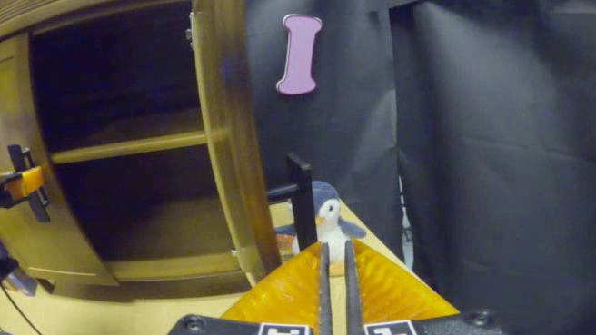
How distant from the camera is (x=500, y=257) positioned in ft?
1.786

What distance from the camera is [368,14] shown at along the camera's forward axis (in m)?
0.914

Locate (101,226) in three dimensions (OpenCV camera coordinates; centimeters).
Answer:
(-51.9, 19.5, 62.5)

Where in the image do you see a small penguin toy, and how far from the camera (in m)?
(327, 219), 0.541 m

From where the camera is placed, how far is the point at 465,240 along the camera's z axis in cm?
64.9

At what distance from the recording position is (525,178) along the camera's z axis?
1.505 feet

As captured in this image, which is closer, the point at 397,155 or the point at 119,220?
the point at 119,220

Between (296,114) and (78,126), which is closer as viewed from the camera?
(78,126)

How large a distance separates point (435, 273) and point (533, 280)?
439 mm

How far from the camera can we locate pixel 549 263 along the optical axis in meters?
0.413

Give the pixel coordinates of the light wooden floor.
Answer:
(109, 332)

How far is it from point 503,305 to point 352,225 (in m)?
0.504

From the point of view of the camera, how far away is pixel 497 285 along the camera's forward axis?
1.817ft

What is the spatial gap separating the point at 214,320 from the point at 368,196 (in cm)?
117.0

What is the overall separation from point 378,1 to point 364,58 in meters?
0.255

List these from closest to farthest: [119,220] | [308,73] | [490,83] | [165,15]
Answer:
[165,15] < [490,83] < [119,220] < [308,73]

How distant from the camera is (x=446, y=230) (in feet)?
2.440

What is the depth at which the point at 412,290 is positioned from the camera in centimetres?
9.3

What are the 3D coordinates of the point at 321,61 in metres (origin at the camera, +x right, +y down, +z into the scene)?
(0.078, -0.429, 0.971)
